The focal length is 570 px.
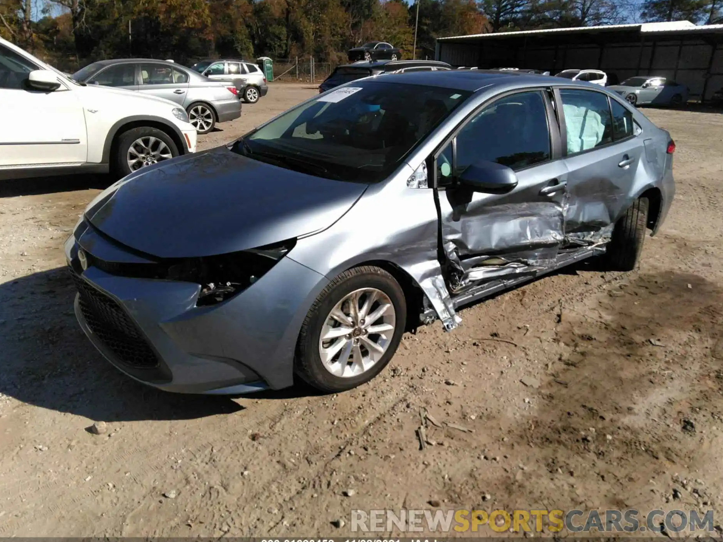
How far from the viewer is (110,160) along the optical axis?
22.4 ft

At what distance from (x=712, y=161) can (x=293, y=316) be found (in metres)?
11.0

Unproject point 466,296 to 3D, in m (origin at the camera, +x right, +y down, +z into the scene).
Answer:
(0.66, 0.16, 3.55)

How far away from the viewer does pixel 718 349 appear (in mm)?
3792

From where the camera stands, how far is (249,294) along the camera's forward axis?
259 centimetres

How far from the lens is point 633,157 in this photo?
4592 millimetres

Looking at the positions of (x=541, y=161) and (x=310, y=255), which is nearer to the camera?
(x=310, y=255)

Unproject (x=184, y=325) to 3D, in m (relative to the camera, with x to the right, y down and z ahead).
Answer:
(-0.80, 0.25, 2.55)

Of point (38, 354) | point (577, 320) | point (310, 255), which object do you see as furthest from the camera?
point (577, 320)

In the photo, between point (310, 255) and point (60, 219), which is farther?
point (60, 219)

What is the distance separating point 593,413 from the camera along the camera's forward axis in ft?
10.1

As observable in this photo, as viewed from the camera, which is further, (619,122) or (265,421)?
(619,122)

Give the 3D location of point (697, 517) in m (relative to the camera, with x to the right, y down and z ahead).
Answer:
(1.44, 1.06, 2.42)

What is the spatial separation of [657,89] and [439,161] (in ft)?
88.9

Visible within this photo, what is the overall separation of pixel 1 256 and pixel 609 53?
130ft

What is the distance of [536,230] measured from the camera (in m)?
3.82

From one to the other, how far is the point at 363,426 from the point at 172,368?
39.0 inches

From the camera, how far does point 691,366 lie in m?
3.58

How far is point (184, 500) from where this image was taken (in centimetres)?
242

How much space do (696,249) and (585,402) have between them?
3.39 metres

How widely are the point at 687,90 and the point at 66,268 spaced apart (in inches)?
1210

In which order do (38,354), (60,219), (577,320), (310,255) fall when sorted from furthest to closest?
(60,219), (577,320), (38,354), (310,255)

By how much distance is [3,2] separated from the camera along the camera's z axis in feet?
125
